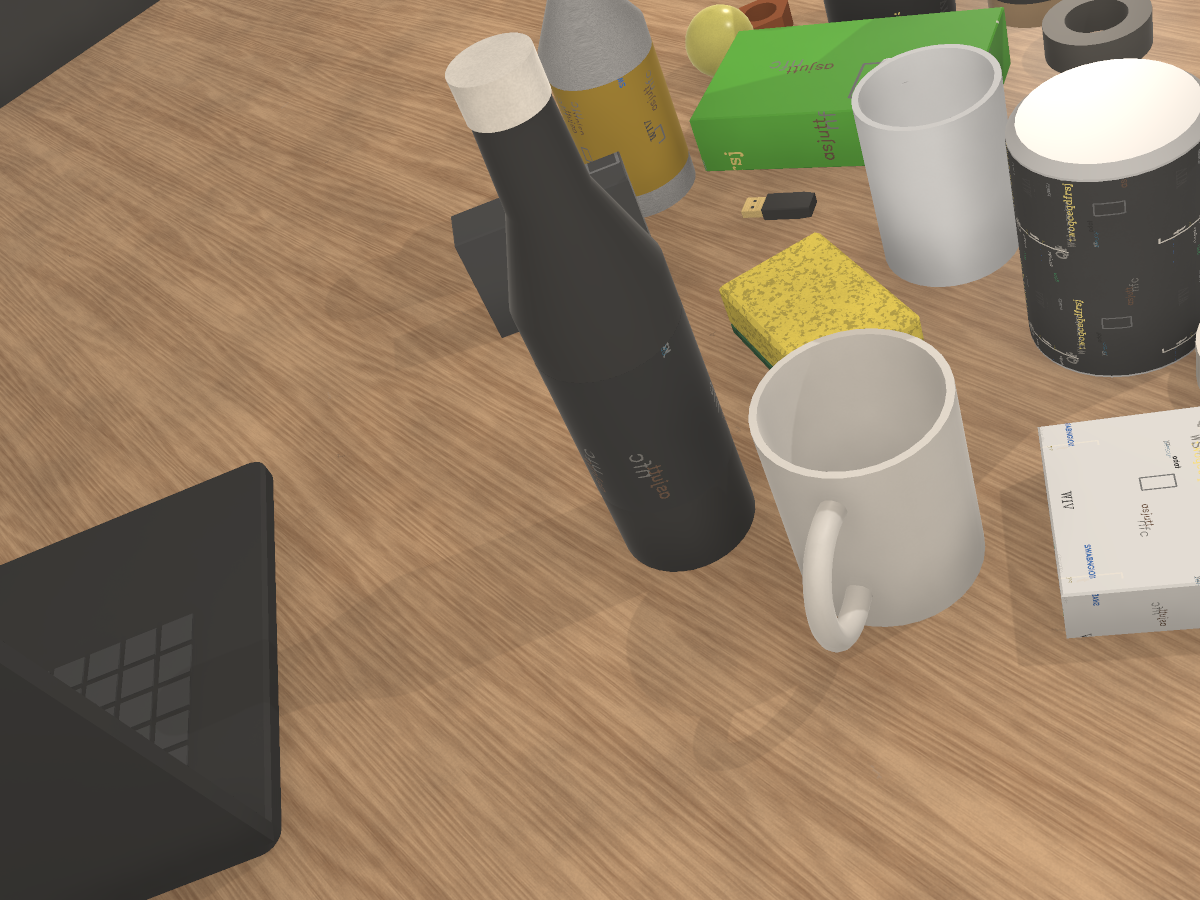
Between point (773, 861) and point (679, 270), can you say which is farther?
point (679, 270)

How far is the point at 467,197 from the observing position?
803mm

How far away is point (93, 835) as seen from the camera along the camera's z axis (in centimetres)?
46.6

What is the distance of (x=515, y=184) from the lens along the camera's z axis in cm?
42.2

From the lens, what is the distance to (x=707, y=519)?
52.3 cm

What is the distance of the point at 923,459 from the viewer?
0.432 m

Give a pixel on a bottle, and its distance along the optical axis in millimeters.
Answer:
[603,322], 446 millimeters

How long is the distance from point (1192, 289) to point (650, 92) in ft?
0.985

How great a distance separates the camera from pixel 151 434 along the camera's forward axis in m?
0.741

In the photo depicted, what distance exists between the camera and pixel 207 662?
58.2 cm

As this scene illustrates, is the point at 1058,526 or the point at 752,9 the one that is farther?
the point at 752,9

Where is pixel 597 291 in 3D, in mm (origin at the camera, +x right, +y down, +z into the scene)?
(-1, -55, 442)

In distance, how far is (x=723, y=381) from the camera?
2.012ft

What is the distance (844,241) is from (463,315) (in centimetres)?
21.4

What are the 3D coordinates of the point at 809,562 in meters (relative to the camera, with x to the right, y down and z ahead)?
(0.070, 0.038, 0.431)

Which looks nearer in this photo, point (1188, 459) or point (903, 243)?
point (1188, 459)

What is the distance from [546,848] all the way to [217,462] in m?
0.328

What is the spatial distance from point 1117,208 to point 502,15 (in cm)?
60.8
